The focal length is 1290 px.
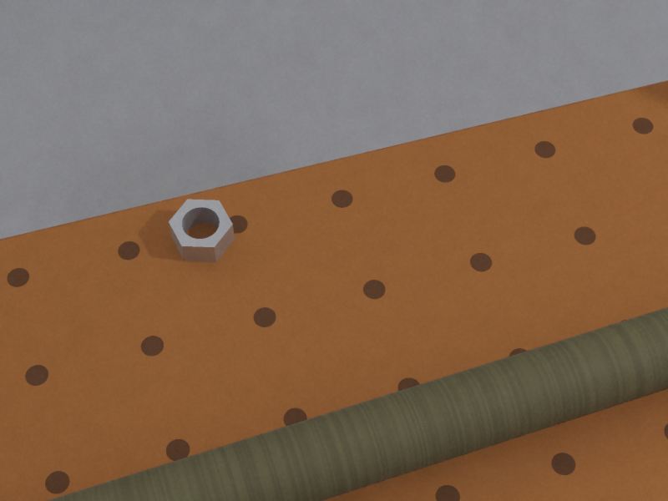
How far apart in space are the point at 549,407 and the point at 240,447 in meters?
0.095

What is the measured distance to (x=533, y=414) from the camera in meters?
0.398

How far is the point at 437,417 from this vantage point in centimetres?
39.2

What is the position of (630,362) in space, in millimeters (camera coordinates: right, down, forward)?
(92, 35, 403)

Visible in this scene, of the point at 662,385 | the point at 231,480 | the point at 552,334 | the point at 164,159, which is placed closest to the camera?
the point at 231,480

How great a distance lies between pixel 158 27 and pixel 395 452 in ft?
4.435

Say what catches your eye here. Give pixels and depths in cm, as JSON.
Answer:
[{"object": "nut", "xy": [199, 215], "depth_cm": 45.4}]

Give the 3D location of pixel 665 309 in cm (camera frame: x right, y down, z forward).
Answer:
(10.7, 1.9, 41.7)

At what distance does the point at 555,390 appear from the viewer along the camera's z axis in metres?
0.398

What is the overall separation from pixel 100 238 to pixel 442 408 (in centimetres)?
14.0

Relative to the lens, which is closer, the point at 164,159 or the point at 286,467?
the point at 286,467

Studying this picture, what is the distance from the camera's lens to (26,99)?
161.0cm

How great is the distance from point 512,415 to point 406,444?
1.35 inches

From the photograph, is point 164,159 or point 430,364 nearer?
point 430,364

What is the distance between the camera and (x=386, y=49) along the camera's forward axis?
5.424 feet

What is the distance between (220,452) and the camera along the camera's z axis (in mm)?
388

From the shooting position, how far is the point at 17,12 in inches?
66.30

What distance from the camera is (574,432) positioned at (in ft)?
1.367
